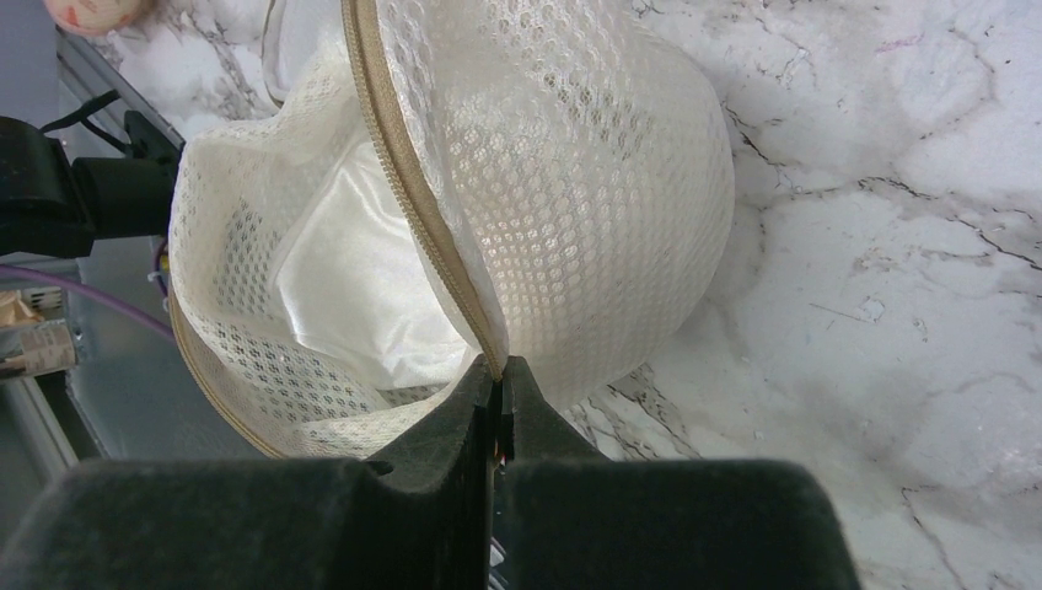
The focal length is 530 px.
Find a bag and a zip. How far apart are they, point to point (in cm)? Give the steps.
Bag: at (472, 203), depth ≈ 11.4 cm
Zip: at (374, 86), depth ≈ 9.6 cm
Difference in the image plane ≈ 2.4 cm
Depth difference = 11.4 - 9.6 = 1.8 cm
Straight-line distance = √(difference in the image plane² + depth difference²) = √(2.4² + 1.8²) = 3.0 cm
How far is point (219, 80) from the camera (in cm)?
37.6
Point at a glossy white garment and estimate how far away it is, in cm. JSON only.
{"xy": [353, 295], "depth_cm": 19.7}
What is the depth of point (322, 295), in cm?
19.3
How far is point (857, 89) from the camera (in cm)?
15.6
